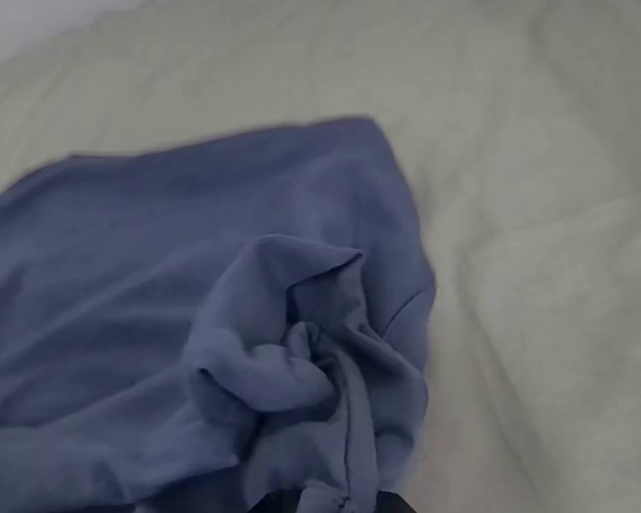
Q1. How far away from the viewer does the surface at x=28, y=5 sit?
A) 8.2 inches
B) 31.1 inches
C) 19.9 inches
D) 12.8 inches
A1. B

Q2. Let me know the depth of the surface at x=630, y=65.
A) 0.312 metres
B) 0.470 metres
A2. A

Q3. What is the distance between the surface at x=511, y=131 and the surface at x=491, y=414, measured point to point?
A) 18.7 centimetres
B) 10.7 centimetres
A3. A

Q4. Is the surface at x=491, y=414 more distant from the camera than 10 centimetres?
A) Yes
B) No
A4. A

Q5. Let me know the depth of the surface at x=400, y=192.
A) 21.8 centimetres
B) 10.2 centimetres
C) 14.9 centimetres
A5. A

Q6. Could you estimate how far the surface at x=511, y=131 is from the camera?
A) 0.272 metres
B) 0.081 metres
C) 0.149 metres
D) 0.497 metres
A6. A

